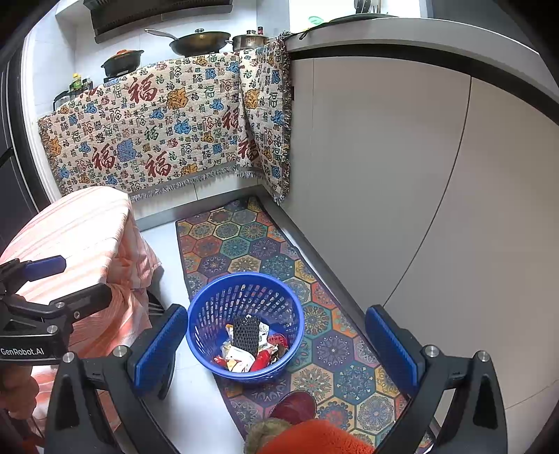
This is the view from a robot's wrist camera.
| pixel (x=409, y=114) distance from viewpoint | 10.7 inches |
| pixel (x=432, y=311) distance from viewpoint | 13.2 inches |
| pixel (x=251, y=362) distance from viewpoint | 18.3 inches |
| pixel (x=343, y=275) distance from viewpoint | 24.8 inches |
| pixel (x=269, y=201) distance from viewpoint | 43.3 inches |
